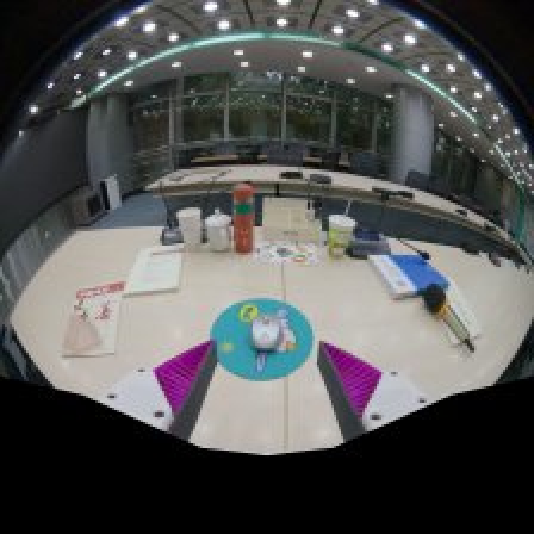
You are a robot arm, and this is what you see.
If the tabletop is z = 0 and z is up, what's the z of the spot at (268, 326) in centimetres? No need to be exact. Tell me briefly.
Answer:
Relative to the tabletop, the height of the spot at (268, 326) is 3 cm.
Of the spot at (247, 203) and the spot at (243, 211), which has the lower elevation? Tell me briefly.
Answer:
The one that's lower is the spot at (243, 211).
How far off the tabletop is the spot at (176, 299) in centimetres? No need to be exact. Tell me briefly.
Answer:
Relative to the tabletop, the height of the spot at (176, 299) is 0 cm.
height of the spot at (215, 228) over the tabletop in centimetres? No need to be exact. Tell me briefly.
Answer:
Measured up from the tabletop, the spot at (215, 228) is at 10 cm.
